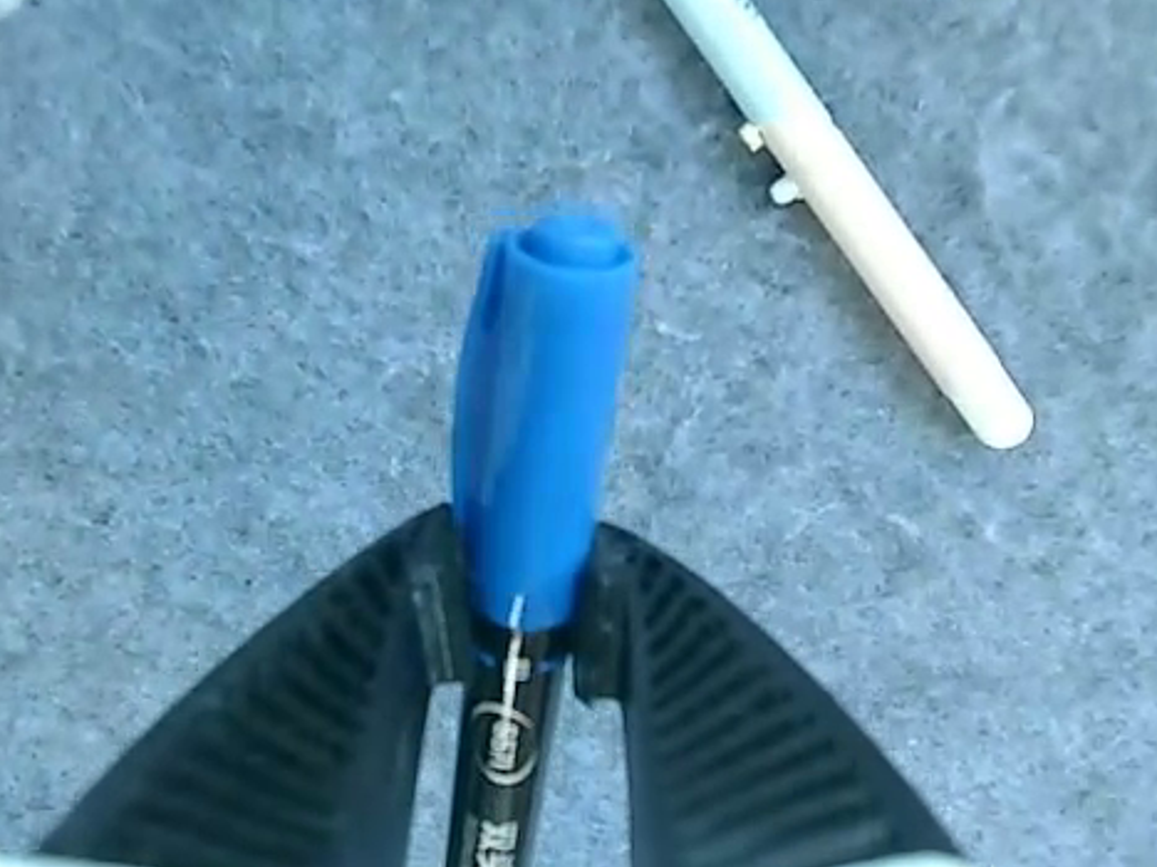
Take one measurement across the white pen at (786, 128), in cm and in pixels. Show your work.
Actual size ≈ 1.5 cm
Endpoints: (754, 151), (821, 105)
Size in the image = √((821 − 754)² + (151 − 105)²) = 81 px
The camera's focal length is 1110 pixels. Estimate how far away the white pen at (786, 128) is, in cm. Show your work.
Distance = focal length × actual size ÷ size in the image = 1110 × 1.5 ÷ 81 = 20.6 cm
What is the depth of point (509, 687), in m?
0.117
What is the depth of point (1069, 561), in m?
0.230
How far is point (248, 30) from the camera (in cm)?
20.7
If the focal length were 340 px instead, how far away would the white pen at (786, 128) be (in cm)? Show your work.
Distance = focal length × actual size ÷ size in the image = 340 × 1.5 ÷ 81 = 6.3 cm
